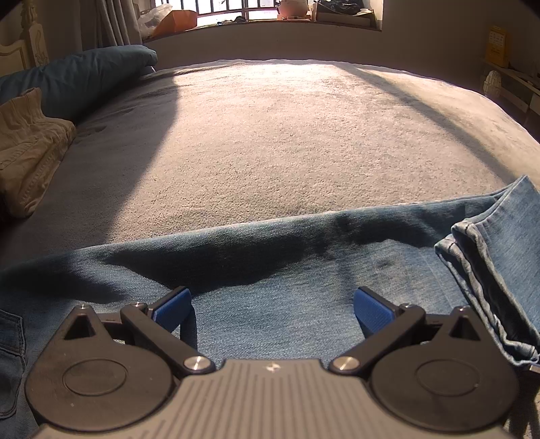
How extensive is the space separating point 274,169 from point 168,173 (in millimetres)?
108

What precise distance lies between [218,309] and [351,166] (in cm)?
17.9

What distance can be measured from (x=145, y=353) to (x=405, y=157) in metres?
0.29

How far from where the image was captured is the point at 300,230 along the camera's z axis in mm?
158

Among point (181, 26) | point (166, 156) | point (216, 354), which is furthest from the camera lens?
point (181, 26)

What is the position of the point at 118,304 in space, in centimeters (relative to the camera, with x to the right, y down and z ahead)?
(-9.5, 4.5, 13.0)

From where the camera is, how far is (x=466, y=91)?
54.2 cm

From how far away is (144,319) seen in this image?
0.08 meters

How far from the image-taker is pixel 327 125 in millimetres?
293

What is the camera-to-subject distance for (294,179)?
219 millimetres

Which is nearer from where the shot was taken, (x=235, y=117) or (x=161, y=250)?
(x=161, y=250)

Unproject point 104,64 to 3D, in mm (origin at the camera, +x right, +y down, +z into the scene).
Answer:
(-434, -432, 434)

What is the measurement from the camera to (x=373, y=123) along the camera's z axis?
304mm

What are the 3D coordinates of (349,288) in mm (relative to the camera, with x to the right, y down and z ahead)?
(45, 34, 141)

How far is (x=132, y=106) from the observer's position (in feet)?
1.39

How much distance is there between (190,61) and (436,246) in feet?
4.82

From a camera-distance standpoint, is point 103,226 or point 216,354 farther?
point 103,226

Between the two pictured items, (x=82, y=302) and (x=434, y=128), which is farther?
(x=434, y=128)

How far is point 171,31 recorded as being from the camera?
40.57 inches

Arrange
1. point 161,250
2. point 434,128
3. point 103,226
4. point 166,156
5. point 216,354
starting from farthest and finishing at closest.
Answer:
point 434,128
point 166,156
point 103,226
point 161,250
point 216,354

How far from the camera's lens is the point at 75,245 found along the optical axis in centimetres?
18.0

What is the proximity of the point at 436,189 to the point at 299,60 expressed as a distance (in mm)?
611

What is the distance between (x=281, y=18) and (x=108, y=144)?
157.3 centimetres
